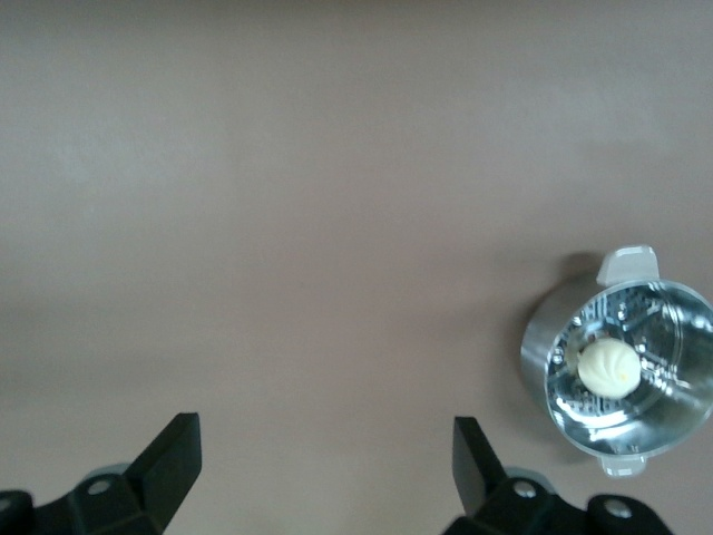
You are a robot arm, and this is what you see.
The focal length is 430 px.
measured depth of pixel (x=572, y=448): 642 millimeters
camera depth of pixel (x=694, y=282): 601 millimeters
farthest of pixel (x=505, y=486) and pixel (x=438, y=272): pixel (x=438, y=272)
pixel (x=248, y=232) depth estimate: 555 millimeters
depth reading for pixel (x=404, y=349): 597 millimeters
